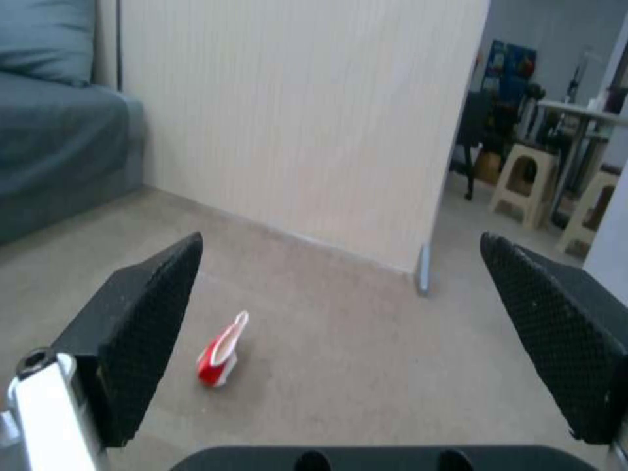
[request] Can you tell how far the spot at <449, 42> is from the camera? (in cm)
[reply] approximately 107.8 cm
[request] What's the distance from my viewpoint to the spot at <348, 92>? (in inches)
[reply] approximately 46.8 in
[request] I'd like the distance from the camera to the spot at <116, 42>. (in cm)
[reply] approximately 126.8 cm
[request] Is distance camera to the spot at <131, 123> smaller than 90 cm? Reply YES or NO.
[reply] NO
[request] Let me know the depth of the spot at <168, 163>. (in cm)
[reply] approximately 139.7 cm
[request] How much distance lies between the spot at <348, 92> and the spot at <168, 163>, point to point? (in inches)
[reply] approximately 31.9 in
